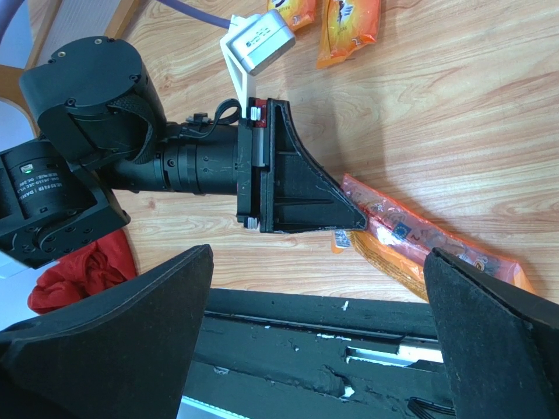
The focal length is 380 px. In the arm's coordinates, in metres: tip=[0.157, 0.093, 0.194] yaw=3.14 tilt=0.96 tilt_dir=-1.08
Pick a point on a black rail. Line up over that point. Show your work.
Black rail: at (317, 316)
Where the gripper would land: (447, 214)
Offset right in the image ≈ -0.133 m
Offset up in the image ≈ -0.113 m
Image right, in the arm's axes = (cos(yaw), sin(yaw)) = (cos(3.14), sin(3.14)) = (-1.000, 0.002)
Image up, in the arm's axes = (-sin(yaw), cos(yaw)) = (-0.002, -1.000)
Move = offset right × image right + offset up × image up = -0.133 × (-1.000, 0.002) + (-0.113) × (-0.002, -1.000) = (0.133, 0.113) m
New position = tip + move = (0.157, 0.093) + (0.133, 0.113) = (0.290, 0.206) m
Length of the move = √(0.133² + 0.113²) = 0.175 m
Lined up before moving (within 0.02 m)? 0.175 ≥ 0.02, so no
